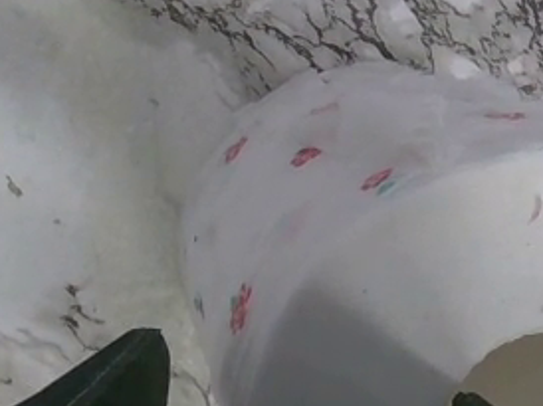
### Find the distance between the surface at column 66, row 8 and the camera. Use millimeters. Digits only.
212

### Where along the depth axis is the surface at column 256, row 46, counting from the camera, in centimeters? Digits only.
22

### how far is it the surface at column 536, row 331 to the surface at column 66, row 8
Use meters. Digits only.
0.15

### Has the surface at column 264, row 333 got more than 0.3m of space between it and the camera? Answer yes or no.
No.

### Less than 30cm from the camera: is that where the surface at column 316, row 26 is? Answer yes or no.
Yes.

